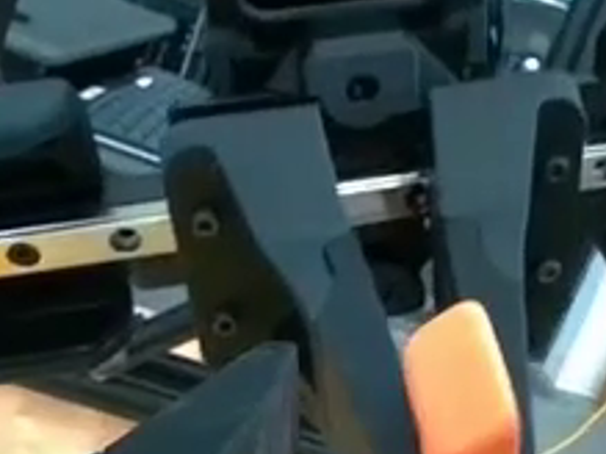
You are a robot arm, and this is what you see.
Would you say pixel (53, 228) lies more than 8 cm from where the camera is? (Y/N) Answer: Y
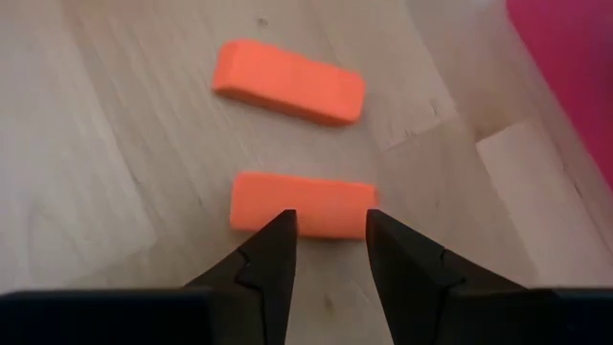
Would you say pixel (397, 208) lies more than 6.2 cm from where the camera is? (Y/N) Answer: Y
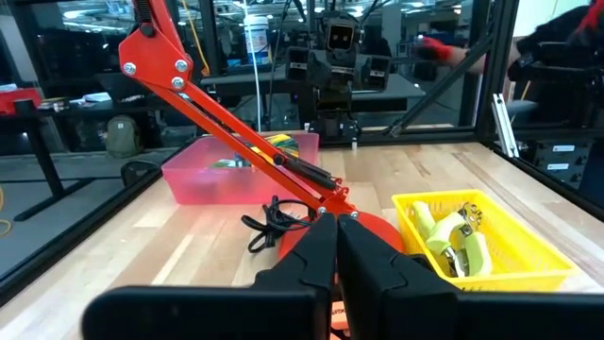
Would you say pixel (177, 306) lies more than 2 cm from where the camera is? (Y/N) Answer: Y
